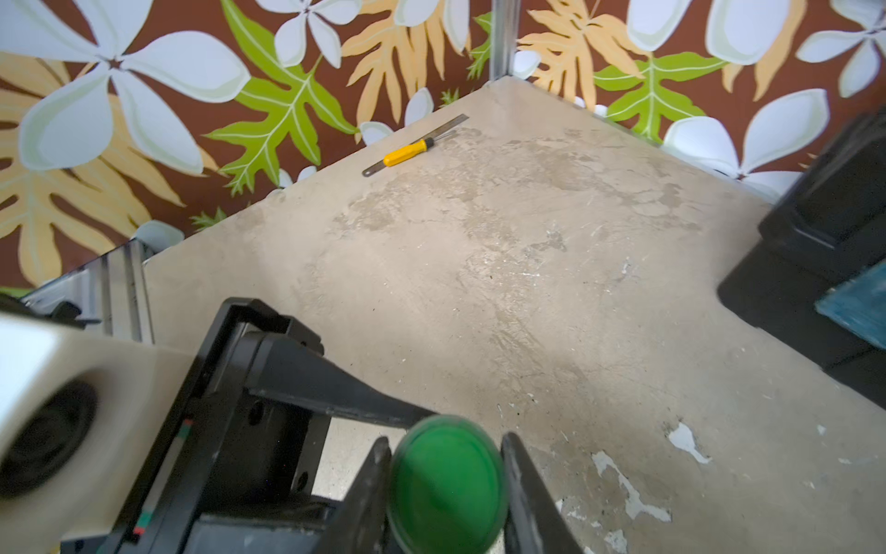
### Current distance from fingertips to the green lid near 448,484?
Around 1.3 cm to the green lid near 448,484.

